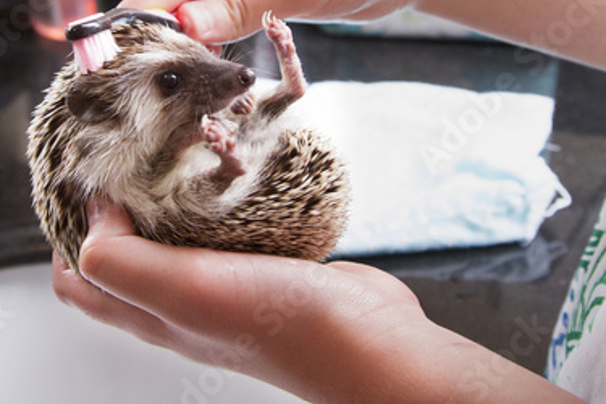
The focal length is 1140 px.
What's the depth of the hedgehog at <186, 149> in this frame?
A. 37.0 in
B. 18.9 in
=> B
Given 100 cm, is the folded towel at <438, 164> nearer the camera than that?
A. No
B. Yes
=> B
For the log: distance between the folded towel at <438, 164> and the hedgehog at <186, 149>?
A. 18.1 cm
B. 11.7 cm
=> A
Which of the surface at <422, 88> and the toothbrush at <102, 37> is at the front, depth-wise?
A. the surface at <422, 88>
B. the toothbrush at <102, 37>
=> B
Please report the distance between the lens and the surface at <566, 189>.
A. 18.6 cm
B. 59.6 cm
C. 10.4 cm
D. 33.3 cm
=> B
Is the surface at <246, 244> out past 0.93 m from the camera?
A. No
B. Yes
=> A
